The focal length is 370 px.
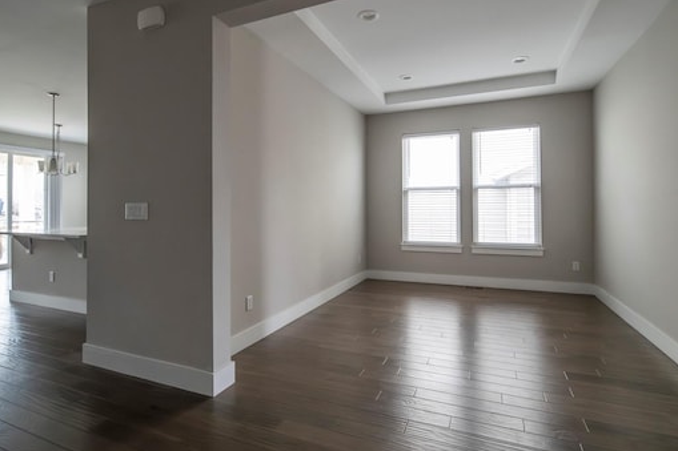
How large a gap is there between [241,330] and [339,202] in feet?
7.99

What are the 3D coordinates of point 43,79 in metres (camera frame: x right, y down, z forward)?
(-3.66, -1.82, 4.38)

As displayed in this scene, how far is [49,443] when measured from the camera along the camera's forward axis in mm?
1875

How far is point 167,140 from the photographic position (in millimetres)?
2453

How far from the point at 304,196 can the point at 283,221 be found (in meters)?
0.55

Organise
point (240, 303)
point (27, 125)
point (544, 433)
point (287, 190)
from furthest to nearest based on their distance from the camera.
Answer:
point (27, 125) > point (287, 190) > point (240, 303) > point (544, 433)

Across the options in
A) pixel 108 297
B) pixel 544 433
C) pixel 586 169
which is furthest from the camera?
pixel 586 169

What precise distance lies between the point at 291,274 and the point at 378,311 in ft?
3.62

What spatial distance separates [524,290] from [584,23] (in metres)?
3.45

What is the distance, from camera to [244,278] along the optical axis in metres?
3.22

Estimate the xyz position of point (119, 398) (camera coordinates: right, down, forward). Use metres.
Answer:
(-1.37, 1.07, 2.33)

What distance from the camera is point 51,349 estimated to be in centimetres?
312

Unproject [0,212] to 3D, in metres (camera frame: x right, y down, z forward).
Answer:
(-6.74, -0.27, 7.16)

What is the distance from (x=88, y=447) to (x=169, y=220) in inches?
50.8

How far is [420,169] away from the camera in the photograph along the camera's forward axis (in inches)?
233

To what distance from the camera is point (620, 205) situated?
405 centimetres

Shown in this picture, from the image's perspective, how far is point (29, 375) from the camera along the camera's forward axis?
8.58ft

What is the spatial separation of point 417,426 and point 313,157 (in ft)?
10.2

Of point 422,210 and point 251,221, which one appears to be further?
point 422,210

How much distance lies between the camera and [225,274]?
2460 millimetres

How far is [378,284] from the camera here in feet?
19.0

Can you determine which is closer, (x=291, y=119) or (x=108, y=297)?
(x=108, y=297)

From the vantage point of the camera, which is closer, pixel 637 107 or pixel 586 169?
pixel 637 107
